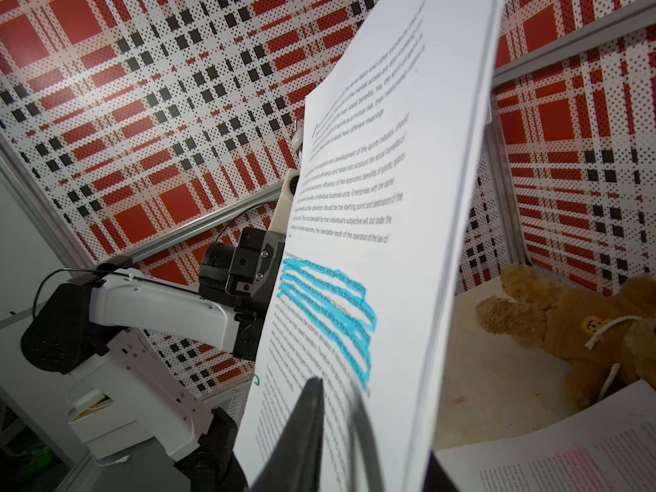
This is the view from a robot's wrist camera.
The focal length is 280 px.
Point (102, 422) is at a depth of 28 in.
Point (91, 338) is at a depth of 15 in.
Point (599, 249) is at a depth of 20 in.
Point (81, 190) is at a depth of 26 in.
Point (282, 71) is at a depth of 24 in.
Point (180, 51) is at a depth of 23 in.
